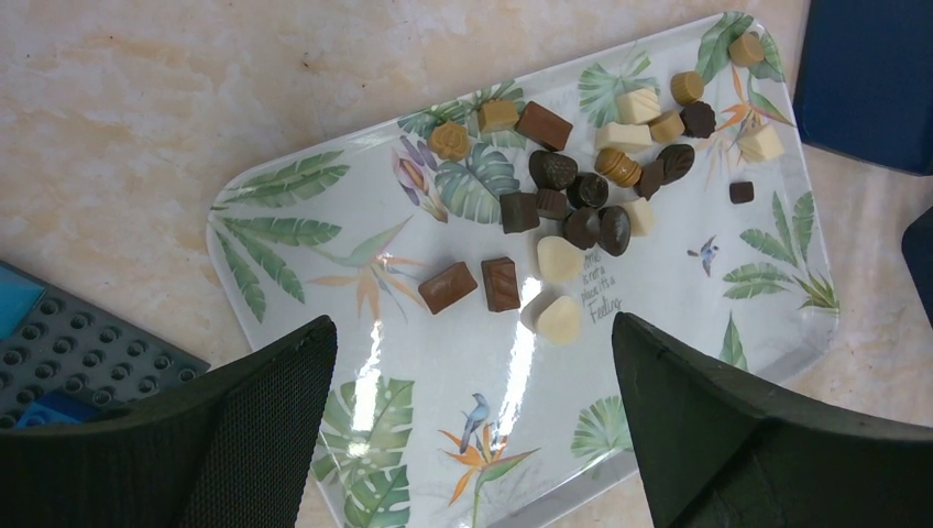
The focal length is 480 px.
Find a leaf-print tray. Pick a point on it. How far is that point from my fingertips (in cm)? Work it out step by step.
Where the fingertips would meet: pixel (474, 326), depth: about 14.9 cm
Leaf-print tray: pixel (348, 219), depth: about 30.9 cm
Ahead = object depth - fingertip depth = 30.9 - 14.9 = 16.0 cm
Right of the fingertips: about -8.2 cm
Down from the fingertips: about -4.8 cm
Distance = sqrt(ahead^2 + right^2 + down^2) = sqrt(16.0^2 + (-8.2)^2 + (-4.8)^2) = 18.6 cm
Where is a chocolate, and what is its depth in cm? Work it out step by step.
Pixel: (448, 286)
Opposite edges: (425, 301), (470, 274)
Apparent size = sqrt((470 - 425)^2 + (301 - 274)^2) = 52 px
Real size: about 3.5 cm
Depth = focal length * real size / apparent size = 480 * 3.5 / 52 = 32.3 cm
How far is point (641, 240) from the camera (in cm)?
36.9
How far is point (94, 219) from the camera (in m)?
0.27
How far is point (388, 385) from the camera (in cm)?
32.3
